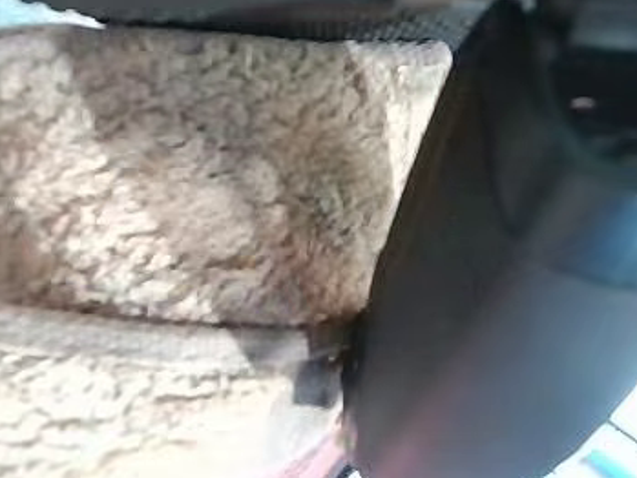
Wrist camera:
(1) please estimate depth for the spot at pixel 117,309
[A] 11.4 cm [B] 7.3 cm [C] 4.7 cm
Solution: [B]
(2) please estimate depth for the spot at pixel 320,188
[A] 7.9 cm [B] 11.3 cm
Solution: [A]
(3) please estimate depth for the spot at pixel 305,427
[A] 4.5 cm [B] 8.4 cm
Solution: [B]
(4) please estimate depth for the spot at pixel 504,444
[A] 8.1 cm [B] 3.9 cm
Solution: [A]
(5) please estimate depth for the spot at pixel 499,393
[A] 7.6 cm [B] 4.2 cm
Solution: [A]
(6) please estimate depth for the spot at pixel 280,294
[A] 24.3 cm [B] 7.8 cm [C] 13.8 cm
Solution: [B]
